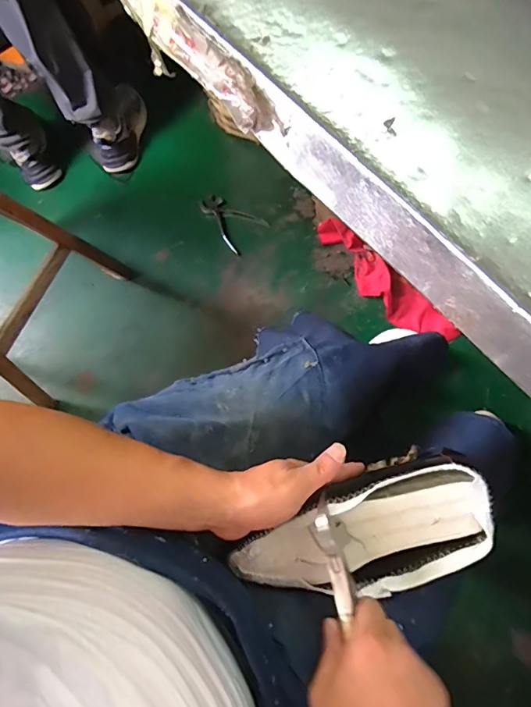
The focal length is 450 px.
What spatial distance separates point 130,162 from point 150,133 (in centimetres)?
10.1

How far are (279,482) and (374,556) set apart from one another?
0.394 ft

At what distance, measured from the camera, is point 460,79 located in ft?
1.246

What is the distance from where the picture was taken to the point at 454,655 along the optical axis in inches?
32.51

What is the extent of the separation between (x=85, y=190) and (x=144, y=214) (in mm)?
168

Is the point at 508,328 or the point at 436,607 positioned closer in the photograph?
the point at 508,328

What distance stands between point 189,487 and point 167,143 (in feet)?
3.581

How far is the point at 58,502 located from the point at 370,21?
493mm

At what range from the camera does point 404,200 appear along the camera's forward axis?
0.355m

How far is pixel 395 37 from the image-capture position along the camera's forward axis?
40.2cm

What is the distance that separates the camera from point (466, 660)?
32.03 inches

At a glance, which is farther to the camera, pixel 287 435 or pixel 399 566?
pixel 287 435

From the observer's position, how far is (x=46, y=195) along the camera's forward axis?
1200 mm

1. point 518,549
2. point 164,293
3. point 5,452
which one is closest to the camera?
point 5,452

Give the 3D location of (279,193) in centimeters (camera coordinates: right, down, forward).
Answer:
(3.7, -41.1, 115.5)

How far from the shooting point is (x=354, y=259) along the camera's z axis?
3.468 feet

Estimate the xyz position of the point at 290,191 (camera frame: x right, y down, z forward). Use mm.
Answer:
(62, -410, 1142)

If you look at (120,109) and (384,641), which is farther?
(120,109)

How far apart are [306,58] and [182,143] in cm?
88.1

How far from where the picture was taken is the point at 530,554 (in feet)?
2.747

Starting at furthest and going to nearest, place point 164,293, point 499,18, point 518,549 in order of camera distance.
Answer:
point 164,293 → point 518,549 → point 499,18

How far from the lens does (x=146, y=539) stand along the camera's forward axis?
38.1 cm

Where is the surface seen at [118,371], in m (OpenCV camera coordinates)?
(-0.360, 0.043, 1.104)
